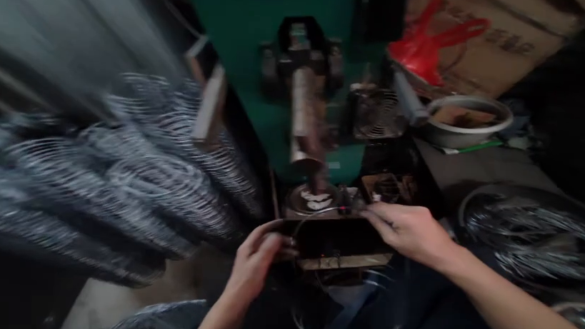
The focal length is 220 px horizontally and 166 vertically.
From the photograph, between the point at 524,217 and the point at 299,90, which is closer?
the point at 299,90

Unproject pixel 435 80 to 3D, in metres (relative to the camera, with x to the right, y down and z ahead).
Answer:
(0.340, -0.262, 0.529)

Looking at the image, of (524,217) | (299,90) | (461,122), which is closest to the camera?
(299,90)

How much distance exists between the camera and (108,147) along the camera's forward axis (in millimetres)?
718

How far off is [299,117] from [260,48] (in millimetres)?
275

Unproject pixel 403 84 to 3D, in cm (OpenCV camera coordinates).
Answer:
(20.7, -19.3, 42.0)

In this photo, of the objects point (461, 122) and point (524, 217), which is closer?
point (524, 217)

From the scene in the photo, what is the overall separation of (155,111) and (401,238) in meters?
0.81

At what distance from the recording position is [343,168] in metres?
0.89

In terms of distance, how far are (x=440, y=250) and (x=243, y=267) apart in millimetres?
257

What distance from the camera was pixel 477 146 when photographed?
776mm

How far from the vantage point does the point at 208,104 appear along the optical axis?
0.49m

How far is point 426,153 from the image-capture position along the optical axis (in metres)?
0.81

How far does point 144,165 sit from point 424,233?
70.4cm

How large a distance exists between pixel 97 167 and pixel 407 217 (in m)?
0.78

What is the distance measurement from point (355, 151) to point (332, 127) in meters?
0.20

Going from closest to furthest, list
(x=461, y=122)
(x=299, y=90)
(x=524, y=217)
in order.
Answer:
(x=299, y=90) < (x=524, y=217) < (x=461, y=122)

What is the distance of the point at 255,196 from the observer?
893 mm

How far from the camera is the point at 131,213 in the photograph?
0.76 meters

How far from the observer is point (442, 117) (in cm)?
80.4

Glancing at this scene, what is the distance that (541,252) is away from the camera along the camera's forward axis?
1.390 ft

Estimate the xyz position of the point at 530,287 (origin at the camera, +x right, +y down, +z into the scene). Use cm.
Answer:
(58.2, 39.4, 39.9)
